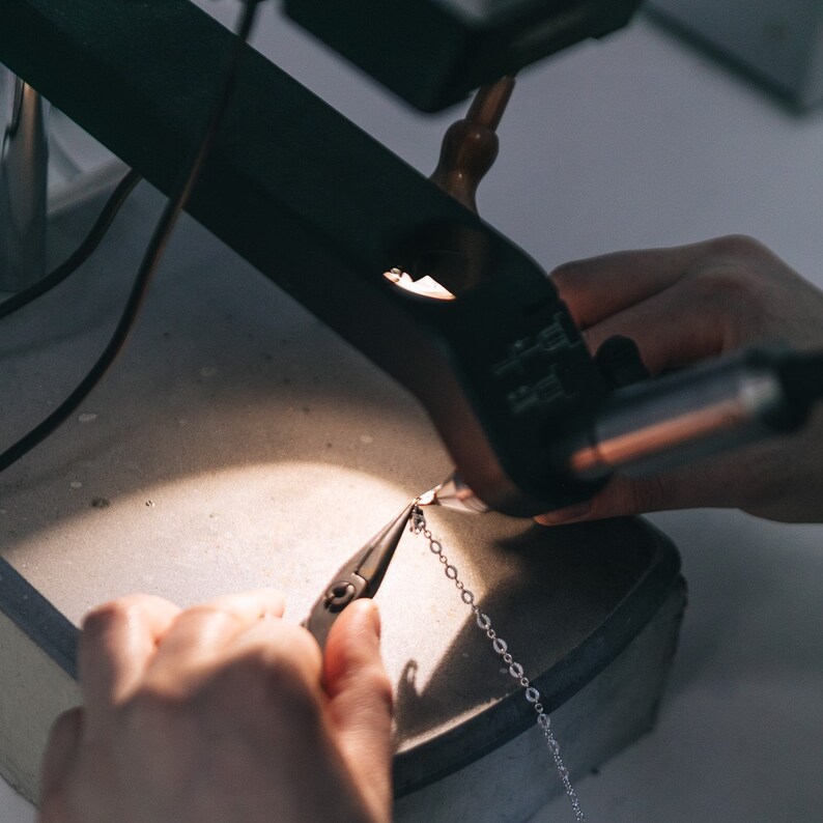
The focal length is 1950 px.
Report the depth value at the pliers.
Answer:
0.576 m
